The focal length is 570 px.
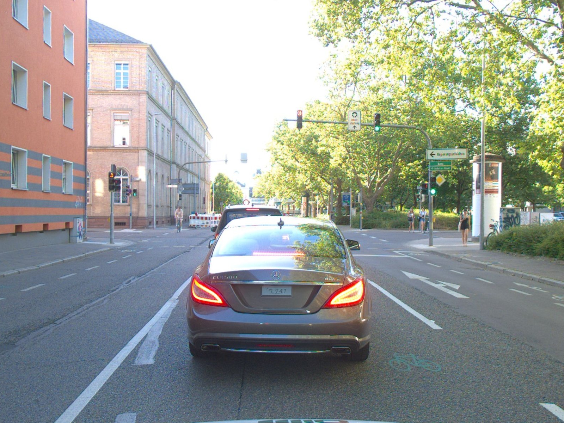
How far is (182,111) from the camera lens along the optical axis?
2459 inches

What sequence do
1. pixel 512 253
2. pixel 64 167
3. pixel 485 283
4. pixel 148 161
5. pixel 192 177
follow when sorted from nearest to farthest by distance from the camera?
1. pixel 485 283
2. pixel 512 253
3. pixel 64 167
4. pixel 148 161
5. pixel 192 177

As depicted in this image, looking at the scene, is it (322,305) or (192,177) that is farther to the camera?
(192,177)

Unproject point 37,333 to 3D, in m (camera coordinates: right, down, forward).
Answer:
(-3.16, 1.50, 7.30)

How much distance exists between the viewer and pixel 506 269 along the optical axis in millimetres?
16214

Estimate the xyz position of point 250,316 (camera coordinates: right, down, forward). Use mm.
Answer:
(-278, 867, 4932)

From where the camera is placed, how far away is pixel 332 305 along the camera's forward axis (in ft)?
16.4

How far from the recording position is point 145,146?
144ft

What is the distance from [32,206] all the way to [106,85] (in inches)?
994

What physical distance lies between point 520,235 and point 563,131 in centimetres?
398

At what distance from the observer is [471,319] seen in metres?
8.37

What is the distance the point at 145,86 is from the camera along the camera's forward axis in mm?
43951

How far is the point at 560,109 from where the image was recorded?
15.2m

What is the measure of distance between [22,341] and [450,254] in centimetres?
1705

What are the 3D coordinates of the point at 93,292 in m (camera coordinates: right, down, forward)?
(-3.63, 1.49, 10.92)

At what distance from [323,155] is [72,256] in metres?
49.2

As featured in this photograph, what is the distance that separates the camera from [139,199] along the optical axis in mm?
43979

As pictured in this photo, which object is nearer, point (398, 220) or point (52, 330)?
point (52, 330)

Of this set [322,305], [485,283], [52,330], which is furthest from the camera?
[485,283]

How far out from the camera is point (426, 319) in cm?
818

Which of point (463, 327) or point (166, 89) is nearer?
point (463, 327)

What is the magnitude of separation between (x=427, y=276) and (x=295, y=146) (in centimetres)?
6041

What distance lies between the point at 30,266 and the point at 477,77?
16.9 m
